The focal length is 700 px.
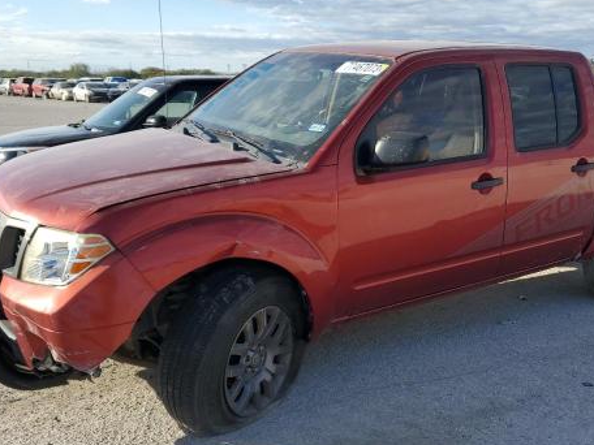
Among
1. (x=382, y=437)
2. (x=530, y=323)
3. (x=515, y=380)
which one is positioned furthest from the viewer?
(x=530, y=323)

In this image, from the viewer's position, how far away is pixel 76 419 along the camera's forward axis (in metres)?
3.64

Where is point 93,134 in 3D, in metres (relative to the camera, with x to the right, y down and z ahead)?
(-2.31, -0.99, 8.21)

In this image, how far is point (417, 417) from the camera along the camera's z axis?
367 centimetres

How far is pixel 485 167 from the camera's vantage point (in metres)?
4.24

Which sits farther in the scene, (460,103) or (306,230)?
(460,103)

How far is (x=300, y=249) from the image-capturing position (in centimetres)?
355

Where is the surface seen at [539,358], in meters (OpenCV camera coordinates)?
(1.55, 0.87, 4.40)

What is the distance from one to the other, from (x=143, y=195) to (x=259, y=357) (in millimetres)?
1017

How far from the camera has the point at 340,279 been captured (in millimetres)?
3774

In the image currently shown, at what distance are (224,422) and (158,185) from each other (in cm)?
119

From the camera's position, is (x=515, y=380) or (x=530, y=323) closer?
(x=515, y=380)

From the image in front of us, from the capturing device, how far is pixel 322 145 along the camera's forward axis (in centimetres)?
371

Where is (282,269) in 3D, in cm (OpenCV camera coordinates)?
(-7, 24, 356)

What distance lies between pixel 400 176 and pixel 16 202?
195 cm

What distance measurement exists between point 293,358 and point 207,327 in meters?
0.68

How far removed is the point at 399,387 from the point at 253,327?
3.40ft

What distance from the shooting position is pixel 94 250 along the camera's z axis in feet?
9.88

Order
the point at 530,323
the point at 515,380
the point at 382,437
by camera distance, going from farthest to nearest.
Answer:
the point at 530,323
the point at 515,380
the point at 382,437

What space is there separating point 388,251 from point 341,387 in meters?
0.83

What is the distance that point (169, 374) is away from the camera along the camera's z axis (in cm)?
327

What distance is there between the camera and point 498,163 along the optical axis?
14.1ft
